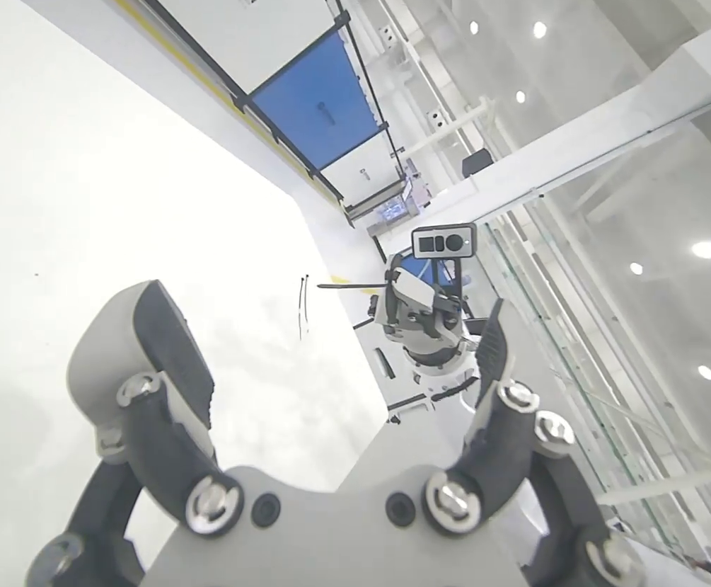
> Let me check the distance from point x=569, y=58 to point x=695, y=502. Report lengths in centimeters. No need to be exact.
About 520 centimeters.
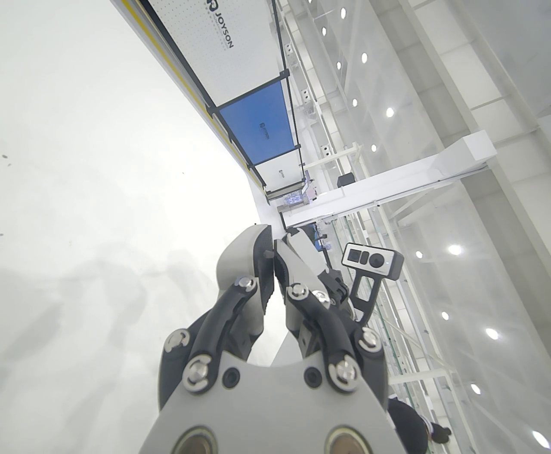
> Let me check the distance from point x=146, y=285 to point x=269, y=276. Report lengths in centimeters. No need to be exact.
About 14 centimeters.
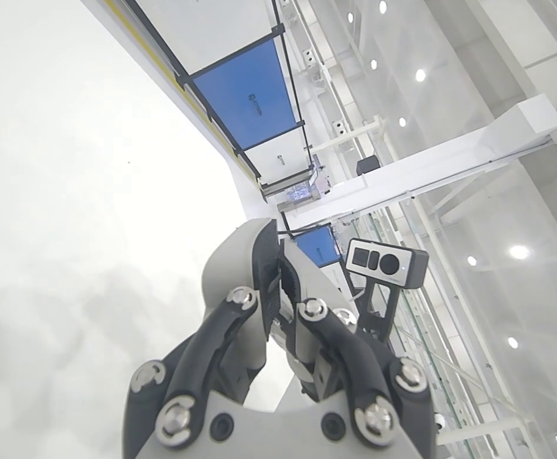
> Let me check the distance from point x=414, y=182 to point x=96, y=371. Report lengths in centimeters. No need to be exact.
About 335 centimeters.
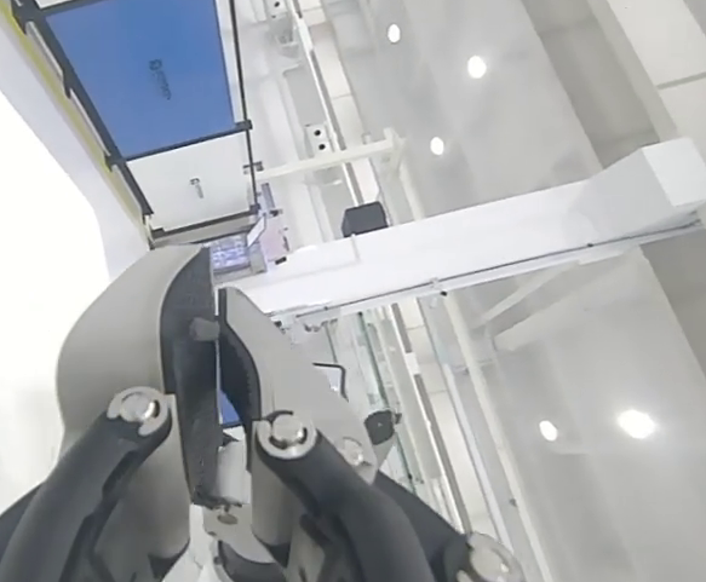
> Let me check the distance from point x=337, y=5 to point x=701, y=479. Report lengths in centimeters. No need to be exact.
About 460 centimeters.
